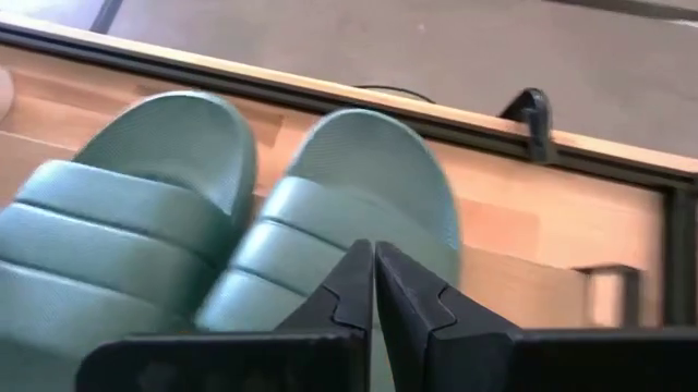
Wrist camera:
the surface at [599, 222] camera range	35 cm.
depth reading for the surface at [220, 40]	121 cm.
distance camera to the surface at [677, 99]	119 cm.
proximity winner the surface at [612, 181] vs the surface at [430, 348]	The surface at [430, 348].
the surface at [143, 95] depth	40 cm.
